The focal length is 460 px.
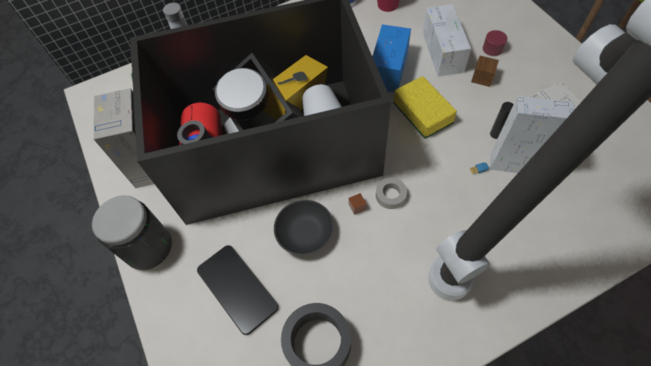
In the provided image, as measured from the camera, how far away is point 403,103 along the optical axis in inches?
36.22

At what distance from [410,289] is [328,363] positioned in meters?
0.19

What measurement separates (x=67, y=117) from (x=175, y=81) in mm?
1548

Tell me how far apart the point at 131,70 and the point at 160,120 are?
32.4 cm

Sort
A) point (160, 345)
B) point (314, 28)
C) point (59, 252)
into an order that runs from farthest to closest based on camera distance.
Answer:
point (59, 252) → point (314, 28) → point (160, 345)

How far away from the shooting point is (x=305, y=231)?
82.6cm

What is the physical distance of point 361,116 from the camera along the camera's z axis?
70.0cm

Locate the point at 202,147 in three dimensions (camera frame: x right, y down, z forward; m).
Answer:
(-0.179, -0.051, 0.668)

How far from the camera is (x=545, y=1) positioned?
233.9 cm

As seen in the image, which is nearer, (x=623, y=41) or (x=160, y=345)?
(x=623, y=41)

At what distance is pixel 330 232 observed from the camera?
2.639 feet

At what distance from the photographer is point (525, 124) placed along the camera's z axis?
74.3cm

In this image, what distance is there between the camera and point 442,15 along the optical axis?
3.226ft

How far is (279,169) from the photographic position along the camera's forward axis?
76.9 cm

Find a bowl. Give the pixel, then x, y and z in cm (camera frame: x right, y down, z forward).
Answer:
(304, 227), at (-3.9, 8.1, 82.9)

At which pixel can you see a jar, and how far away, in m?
(131, 232), 0.707 m

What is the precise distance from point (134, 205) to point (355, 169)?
37.7cm

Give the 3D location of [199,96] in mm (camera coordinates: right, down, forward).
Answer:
(-254, -174, 929)
